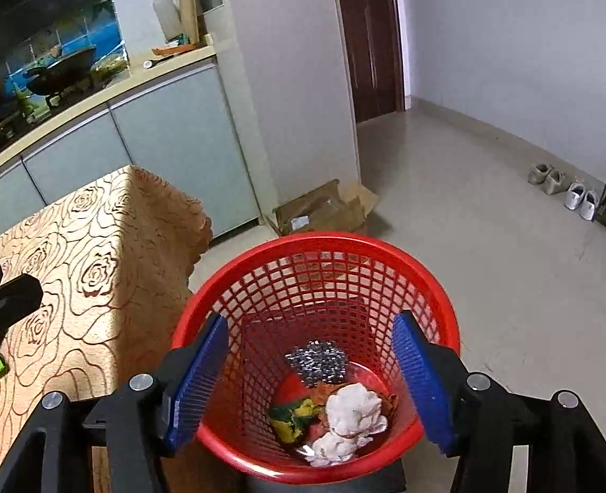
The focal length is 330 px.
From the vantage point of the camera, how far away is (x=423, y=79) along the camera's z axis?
190.6cm

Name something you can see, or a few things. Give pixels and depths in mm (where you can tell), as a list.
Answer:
- red mesh basket (440, 309)
- yellow-green wrapper (295, 415): 311 mm
- dotted grey scrap (318, 361): 337 mm

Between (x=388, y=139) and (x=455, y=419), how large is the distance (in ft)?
6.319

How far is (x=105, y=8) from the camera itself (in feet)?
3.158

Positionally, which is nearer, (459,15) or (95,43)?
(95,43)

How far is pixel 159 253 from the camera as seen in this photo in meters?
0.473

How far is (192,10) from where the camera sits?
803 mm

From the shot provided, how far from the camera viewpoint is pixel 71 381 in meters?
0.203

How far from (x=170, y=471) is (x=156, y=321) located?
17.7 cm

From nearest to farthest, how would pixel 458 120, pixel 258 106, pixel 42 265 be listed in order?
pixel 42 265
pixel 258 106
pixel 458 120

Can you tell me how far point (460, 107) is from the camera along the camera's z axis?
5.787ft

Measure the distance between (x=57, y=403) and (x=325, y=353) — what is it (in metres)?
0.302

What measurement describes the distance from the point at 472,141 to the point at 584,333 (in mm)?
1289

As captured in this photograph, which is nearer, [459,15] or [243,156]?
[243,156]

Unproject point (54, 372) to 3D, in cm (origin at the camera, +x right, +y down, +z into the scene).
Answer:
(-21.9, 11.2, 21.0)

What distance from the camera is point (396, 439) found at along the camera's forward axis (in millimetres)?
155

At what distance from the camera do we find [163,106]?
3.032 ft

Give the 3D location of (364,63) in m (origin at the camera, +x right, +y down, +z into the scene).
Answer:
(0.384, -1.154, 1.807)
